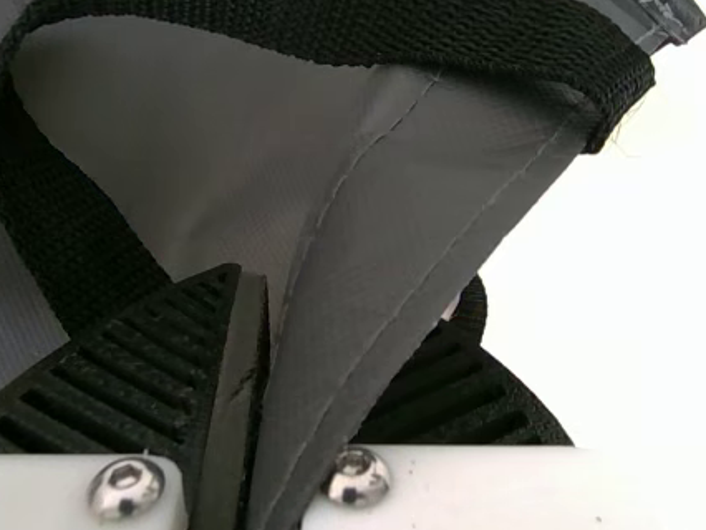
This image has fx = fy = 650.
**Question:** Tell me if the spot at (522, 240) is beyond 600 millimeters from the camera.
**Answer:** No.

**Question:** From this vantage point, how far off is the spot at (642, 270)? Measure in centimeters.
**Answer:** 43.7

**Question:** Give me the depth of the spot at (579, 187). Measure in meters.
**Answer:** 0.419

